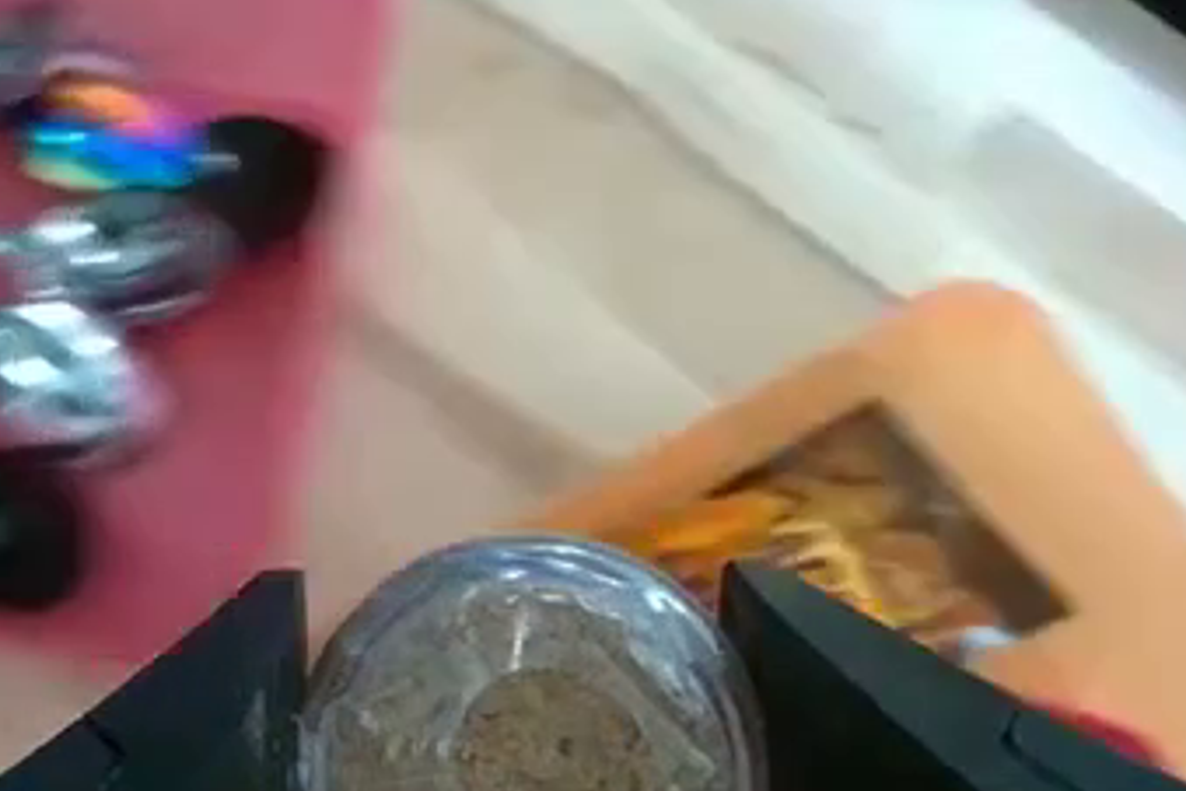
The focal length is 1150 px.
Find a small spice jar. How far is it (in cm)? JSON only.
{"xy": [530, 782], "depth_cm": 8.5}
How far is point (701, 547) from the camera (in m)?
0.28
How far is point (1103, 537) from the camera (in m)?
0.25
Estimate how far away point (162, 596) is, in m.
0.31
